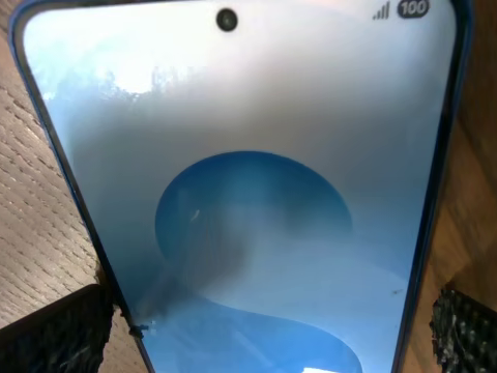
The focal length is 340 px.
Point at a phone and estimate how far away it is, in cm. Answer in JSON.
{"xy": [247, 115], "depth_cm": 6.4}
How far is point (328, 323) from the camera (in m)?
0.09
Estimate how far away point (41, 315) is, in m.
0.07
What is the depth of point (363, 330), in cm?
9.3
